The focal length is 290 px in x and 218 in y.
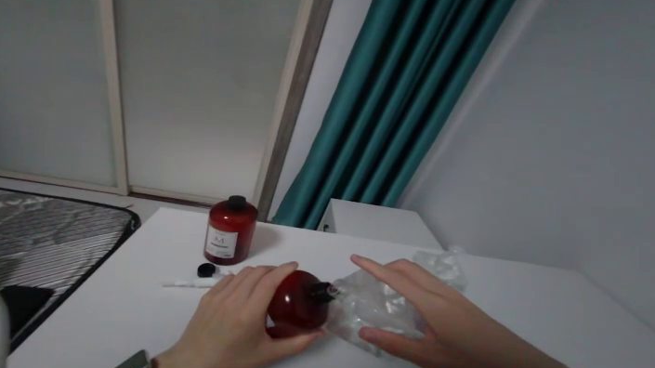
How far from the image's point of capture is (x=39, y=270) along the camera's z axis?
56.5 centimetres

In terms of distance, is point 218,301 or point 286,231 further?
point 286,231

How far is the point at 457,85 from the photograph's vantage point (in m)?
1.079

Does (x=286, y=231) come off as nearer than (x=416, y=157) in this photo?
Yes

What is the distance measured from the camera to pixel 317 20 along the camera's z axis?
989mm

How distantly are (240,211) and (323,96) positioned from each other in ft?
2.848

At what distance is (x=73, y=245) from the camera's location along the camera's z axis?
2.107 ft

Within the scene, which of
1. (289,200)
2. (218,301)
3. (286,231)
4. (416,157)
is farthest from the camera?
(289,200)

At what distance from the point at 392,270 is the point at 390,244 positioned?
347 millimetres

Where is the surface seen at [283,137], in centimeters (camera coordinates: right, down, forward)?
(-20.4, -28.4, 130.5)

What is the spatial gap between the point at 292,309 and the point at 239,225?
19.0cm

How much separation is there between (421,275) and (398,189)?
1157 mm

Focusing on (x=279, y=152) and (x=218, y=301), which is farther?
(x=279, y=152)

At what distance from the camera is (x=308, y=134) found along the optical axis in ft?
4.024

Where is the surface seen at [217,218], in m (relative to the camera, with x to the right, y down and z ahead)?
(-0.163, 0.067, 0.420)

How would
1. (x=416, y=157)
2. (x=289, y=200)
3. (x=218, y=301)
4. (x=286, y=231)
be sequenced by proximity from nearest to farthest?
(x=218, y=301) → (x=286, y=231) → (x=416, y=157) → (x=289, y=200)

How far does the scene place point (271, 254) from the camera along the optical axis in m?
0.514

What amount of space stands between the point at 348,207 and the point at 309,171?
0.272 m

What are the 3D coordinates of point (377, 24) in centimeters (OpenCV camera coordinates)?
(15.4, -66.7, 89.8)

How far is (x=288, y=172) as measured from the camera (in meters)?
1.410

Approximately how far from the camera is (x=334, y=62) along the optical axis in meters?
1.044

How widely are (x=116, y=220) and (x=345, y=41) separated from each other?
106.5 cm

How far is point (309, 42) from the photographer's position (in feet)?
3.418
